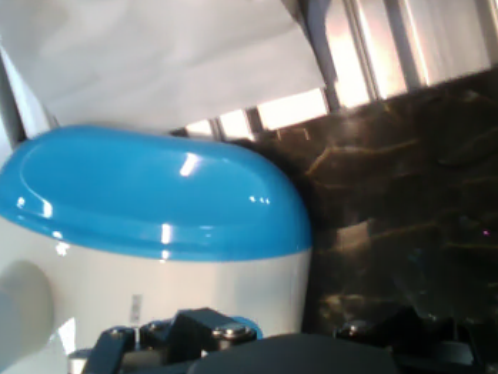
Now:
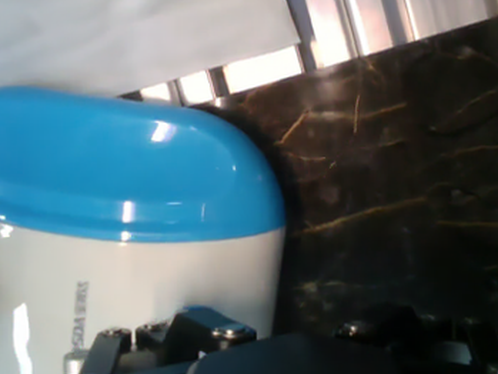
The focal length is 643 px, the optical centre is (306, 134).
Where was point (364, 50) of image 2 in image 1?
[382, 93]
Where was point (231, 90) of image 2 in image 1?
[265, 127]
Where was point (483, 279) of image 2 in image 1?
[486, 295]
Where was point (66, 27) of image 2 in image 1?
[123, 75]
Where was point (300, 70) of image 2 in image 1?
[325, 111]
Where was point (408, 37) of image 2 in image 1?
[421, 82]
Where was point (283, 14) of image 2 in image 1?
[310, 64]
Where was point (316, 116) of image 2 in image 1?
[338, 150]
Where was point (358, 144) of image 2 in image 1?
[376, 175]
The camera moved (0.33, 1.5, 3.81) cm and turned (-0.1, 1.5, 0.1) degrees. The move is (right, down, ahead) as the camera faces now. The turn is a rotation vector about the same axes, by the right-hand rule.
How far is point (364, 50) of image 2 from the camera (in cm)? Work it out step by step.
In image 1: (382, 93)
Lens distortion: small
Corrected for the turn = (382, 93) rotated by (0.1, -1.5, -0.1) degrees = (365, 92)
Disparity in y = 92 - 50 = 42 px
Pixels from centre = 92 - 134 = -42 px
Depth = (focal length * move down - pixels from centre * move ahead) / disparity = (643 * 1.5 - (-42) * 3.81) / 42 = (964.5 - (-160.02)) / 42 = 1124.52 / 42 = 26.8 cm
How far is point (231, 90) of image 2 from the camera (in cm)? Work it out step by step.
In image 1: (265, 127)
Lens distortion: small
Corrected for the turn = (265, 127) rotated by (0.1, -1.5, -0.1) degrees = (248, 126)
Disparity in y = 126 - 90 = 36 px
Pixels from centre = 126 - 134 = -8 px
Depth = (focal length * move down - pixels from centre * move ahead) / disparity = (643 * 1.5 - (-8) * 3.81) / 36 = (964.5 - (-30.48)) / 36 = 994.98 / 36 = 27.6 cm
